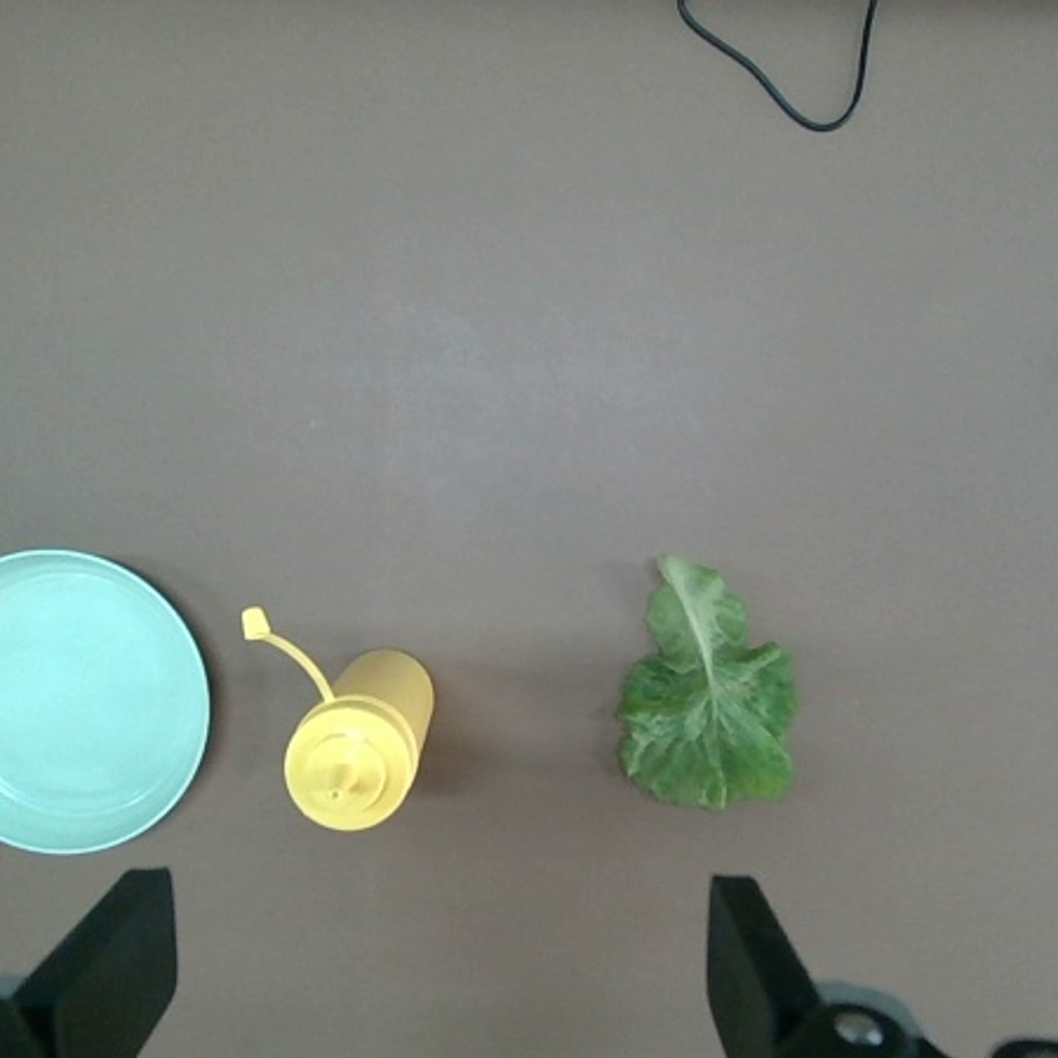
<question>Moving a pointer rightward across the image, is the leaf reached after the yellow bottle at <356, 751>?
[A] yes [B] no</question>
<answer>[A]</answer>
<question>Putting the yellow bottle at <356, 751> into the spot the leaf currently occupies means moving it which way in the image, left or right?
[A] left [B] right</question>
<answer>[B]</answer>
